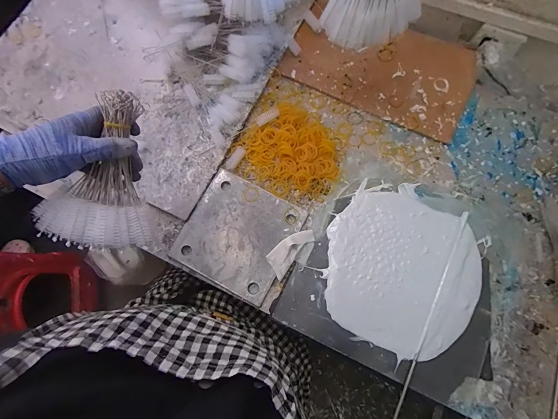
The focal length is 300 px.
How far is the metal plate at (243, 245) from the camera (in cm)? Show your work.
Endpoints: (181, 228), (275, 277)
True size: about 19.4 cm
Size in pixels = sqrt((275 - 181)^2 + (277 - 228)^2) = 106 px
Depth = focal length * true size / size in pixels = 300 * 19.4 / 106 = 54.9 cm
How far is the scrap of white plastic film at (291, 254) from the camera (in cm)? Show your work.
Endpoints: (270, 265), (314, 236)
True size: about 9.3 cm
Size in pixels = sqrt((314 - 270)^2 + (265 - 236)^2) = 53 px
Depth = focal length * true size / size in pixels = 300 * 9.3 / 53 = 52.6 cm
